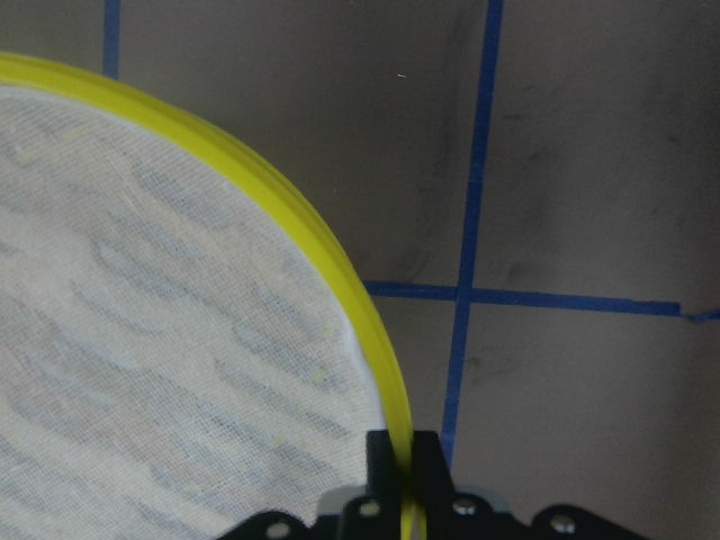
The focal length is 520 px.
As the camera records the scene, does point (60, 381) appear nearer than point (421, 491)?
No

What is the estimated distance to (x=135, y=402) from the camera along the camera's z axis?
6.52 inches

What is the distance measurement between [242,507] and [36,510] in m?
0.067

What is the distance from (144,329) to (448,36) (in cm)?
26.9

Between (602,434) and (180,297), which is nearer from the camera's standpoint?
(180,297)

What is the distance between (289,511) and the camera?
0.176m

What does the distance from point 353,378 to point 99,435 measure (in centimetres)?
8.3

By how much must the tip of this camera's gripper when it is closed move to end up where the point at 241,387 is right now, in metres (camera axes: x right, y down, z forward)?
(-0.051, -0.020, 0.009)

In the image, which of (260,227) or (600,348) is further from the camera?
(600,348)

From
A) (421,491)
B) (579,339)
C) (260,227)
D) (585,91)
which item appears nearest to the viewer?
(421,491)

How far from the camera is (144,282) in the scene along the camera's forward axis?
0.160m

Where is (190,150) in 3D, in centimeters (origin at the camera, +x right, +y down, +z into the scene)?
(-4.1, -2.9, 12.5)

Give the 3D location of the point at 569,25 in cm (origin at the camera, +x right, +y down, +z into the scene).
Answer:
(13.3, -15.7, 33.5)

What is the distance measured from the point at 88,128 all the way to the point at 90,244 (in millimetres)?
34

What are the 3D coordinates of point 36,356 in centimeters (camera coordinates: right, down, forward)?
(-10.1, 2.7, 16.2)

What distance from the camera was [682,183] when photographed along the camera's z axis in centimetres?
35.1

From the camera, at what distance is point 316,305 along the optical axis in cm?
16.1

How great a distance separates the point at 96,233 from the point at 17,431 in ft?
0.230

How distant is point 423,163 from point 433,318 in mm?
105

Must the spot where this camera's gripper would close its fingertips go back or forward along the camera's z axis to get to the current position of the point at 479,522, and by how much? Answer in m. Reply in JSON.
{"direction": "back", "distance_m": 0.053}

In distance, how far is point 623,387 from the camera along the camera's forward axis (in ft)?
1.214

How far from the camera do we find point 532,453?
0.376 m

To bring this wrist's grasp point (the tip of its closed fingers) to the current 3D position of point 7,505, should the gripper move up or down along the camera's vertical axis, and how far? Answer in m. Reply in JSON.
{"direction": "down", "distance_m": 0.020}

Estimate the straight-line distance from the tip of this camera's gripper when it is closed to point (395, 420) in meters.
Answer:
0.024

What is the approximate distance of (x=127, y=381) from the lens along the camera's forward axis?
16.4cm

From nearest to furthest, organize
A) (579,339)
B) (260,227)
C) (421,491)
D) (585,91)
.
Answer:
(421,491) → (260,227) → (585,91) → (579,339)

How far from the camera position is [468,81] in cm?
33.8
